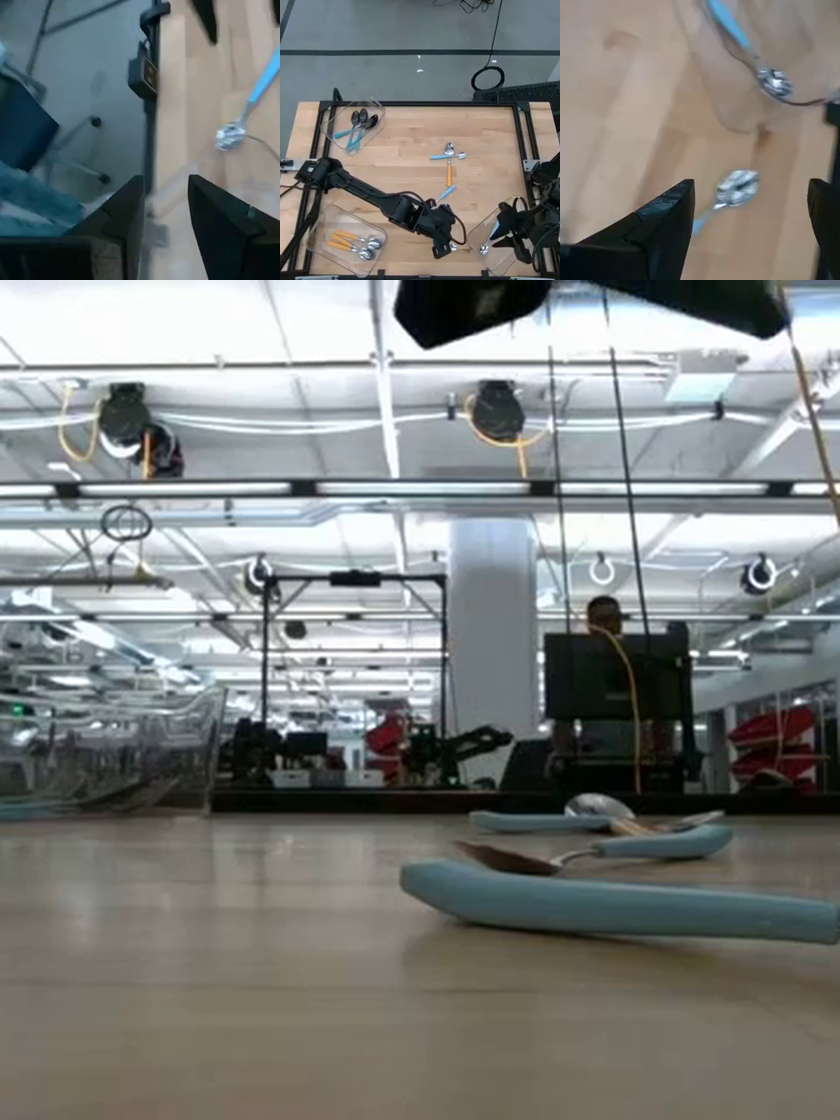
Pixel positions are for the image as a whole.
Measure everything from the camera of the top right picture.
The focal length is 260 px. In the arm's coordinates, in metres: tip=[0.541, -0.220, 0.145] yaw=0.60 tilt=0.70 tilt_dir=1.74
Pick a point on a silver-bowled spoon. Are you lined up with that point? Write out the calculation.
Silver-bowled spoon: pixel (735, 187)
Where the gripper would land if it went straight down: (686, 208)
Offset right in the picture: about 0.042 m
Offset up in the picture: about 0.019 m
Picture right, in the arm's axes = (cos(yaw), sin(yaw)) = (cos(0.60), sin(0.60)) = (0.825, 0.565)
Picture up, in the arm's axes = (-sin(yaw), cos(yaw)) = (-0.565, 0.825)
Move = offset right * picture right + offset up * picture up = 0.042 * (0.825, 0.565) + 0.019 * (-0.565, 0.825) = (0.024, 0.039) m
Goal = tip + move = (0.541, -0.220) + (0.024, 0.039) = (0.565, -0.181) m
Length of the move = sqrt(0.024^2 + 0.039^2) = 0.046 m
Lined up (within 0.02 m)? 0.046 >= 0.02, so no
